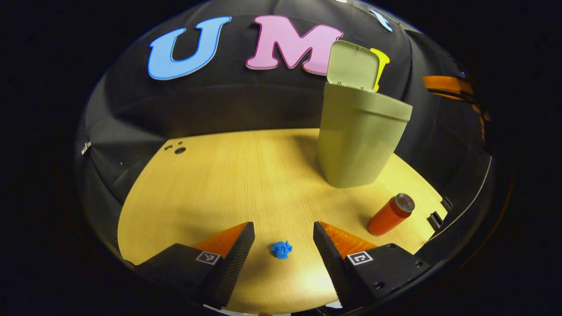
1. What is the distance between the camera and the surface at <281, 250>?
Roughly 19.2cm.
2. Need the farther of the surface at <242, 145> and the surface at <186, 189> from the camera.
I think the surface at <242, 145>.
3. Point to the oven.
I'd need a view that shows the oven, and this one doesn't.
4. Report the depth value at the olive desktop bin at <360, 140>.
Its depth is about 25.0cm.
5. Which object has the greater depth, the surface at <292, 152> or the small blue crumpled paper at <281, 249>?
That would be the surface at <292, 152>.
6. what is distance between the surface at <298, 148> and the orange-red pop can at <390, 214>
It's about 38.8cm.
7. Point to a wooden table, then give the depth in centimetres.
<219, 184>, 34.0cm
